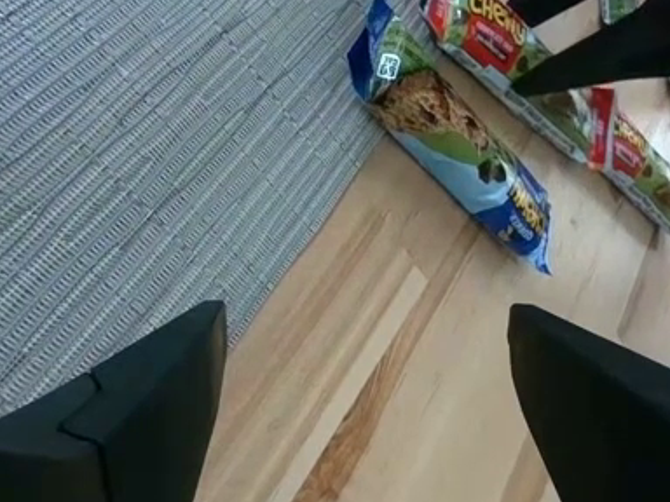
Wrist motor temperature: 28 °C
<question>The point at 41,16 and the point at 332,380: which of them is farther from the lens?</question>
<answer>The point at 332,380.</answer>
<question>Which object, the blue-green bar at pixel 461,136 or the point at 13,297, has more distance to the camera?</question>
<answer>The blue-green bar at pixel 461,136.</answer>
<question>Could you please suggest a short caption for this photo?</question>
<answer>Wrapped snack bars on a wooden surface</answer>
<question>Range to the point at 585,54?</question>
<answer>Approximately 21.7cm.</answer>
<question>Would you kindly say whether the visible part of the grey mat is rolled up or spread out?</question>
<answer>Spread out</answer>
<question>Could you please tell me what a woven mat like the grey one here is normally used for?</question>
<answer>It is normally used to cover and protect a surface.</answer>
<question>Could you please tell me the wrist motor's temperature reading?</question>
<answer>28 °C</answer>
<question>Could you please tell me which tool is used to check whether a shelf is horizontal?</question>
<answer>A spirit level</answer>
